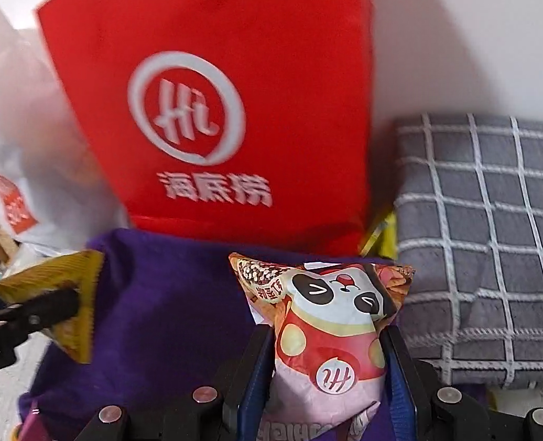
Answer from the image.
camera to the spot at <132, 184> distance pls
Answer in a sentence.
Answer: The camera is separated from the spot at <132, 184> by 26.4 centimetres.
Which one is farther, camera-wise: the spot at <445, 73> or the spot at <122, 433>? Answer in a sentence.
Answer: Of the spot at <445, 73> and the spot at <122, 433>, the camera is farther from the spot at <445, 73>.
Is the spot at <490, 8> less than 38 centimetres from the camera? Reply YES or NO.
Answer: YES.
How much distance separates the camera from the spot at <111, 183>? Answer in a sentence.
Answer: The range from the camera to the spot at <111, 183> is 27.3 centimetres.
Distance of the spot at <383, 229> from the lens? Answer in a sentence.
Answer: Seen from the camera, the spot at <383, 229> lies at a depth of 24.3 centimetres.
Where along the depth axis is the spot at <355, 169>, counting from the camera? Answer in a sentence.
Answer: Seen from the camera, the spot at <355, 169> lies at a depth of 19.7 centimetres.
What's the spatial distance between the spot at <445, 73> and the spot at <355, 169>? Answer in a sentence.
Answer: The vector from the spot at <445, 73> to the spot at <355, 169> has a length of 13.8 centimetres.
